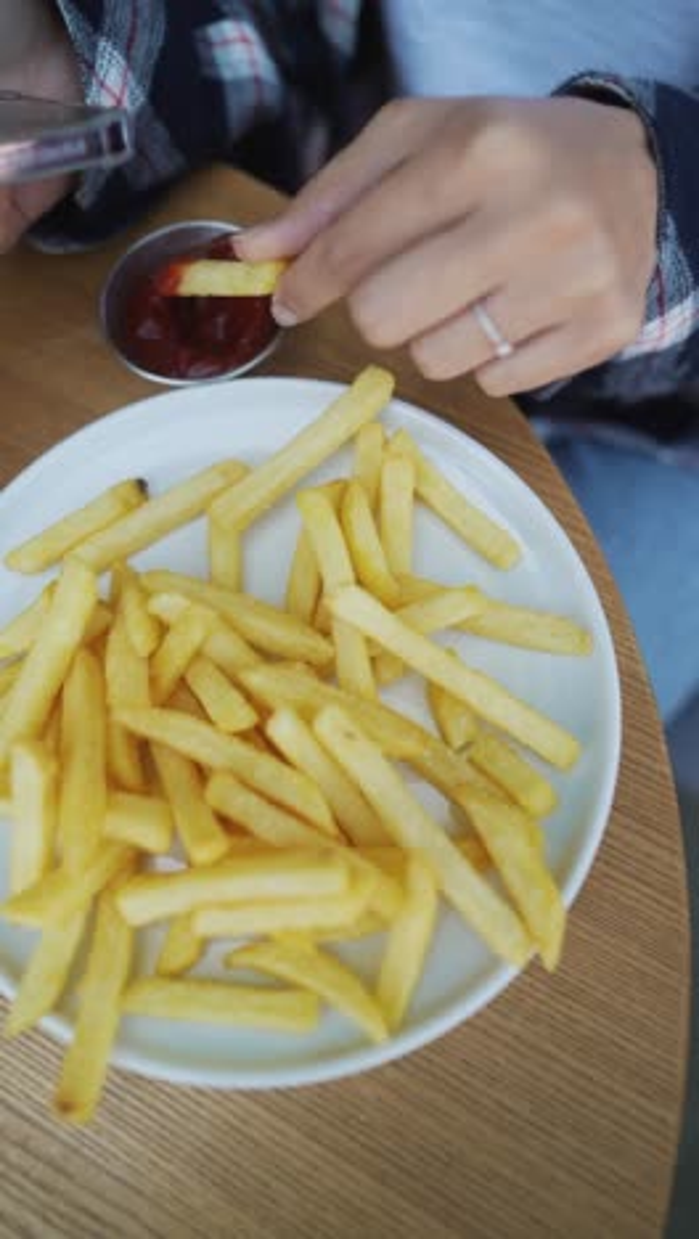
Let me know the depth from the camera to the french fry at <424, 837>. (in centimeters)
47.3 centimeters

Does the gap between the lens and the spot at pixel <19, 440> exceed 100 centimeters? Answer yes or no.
no

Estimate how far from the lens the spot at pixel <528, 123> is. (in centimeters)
50.8 centimeters

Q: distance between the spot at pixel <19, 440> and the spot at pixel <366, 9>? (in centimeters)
22.1 centimeters

